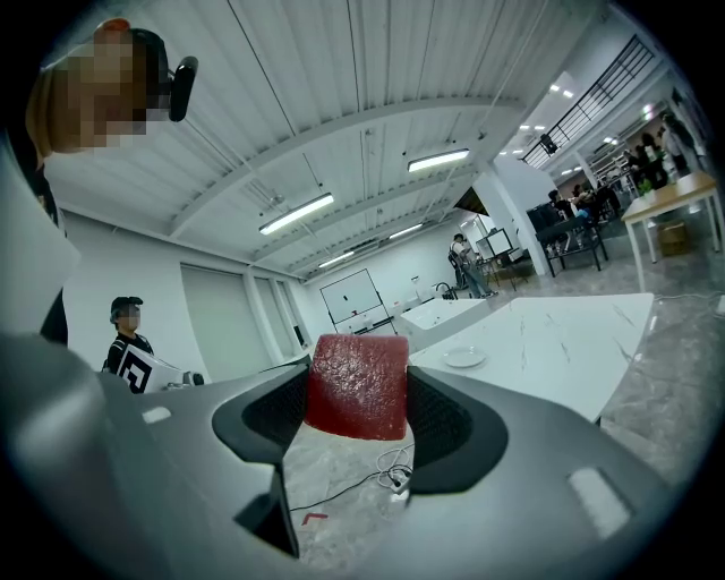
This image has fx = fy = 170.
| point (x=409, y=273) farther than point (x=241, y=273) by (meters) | 1.52 |
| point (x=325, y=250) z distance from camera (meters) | 4.80 |
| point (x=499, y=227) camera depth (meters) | 3.49 |
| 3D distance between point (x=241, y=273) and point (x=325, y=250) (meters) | 2.30 |
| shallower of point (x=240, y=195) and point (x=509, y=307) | point (x=509, y=307) |
